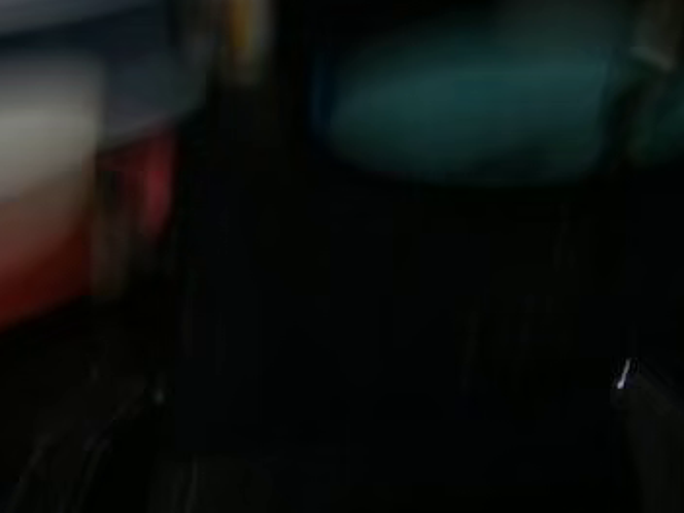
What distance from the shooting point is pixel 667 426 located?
9.3 cm

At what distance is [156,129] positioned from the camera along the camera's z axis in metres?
0.541

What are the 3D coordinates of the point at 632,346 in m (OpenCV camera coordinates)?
(0.099, 0.031, 0.269)

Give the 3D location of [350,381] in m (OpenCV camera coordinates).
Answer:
(0.003, 0.043, 0.271)

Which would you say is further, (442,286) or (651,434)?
(442,286)

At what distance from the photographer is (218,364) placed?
0.289 meters

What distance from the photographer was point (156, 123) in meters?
0.541

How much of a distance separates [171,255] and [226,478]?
0.154m

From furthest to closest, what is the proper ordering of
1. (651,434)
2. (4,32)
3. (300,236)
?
(4,32) → (300,236) → (651,434)

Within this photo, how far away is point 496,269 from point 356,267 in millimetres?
59

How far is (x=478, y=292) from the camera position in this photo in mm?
311

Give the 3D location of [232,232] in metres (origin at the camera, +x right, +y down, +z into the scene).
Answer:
(-0.053, -0.012, 0.383)

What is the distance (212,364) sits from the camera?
0.950 feet

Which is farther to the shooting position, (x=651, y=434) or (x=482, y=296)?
(x=482, y=296)

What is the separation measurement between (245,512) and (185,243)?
0.588 feet

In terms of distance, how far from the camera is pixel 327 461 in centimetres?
23.9

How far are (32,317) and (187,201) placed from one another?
0.121 m

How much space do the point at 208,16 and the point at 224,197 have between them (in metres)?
0.275

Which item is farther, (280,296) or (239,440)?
(280,296)

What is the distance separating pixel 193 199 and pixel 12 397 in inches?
6.49

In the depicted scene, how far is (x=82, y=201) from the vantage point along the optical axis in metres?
0.365

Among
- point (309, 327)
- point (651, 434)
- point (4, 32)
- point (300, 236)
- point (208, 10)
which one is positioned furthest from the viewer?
point (208, 10)

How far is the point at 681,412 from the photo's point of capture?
0.090 meters
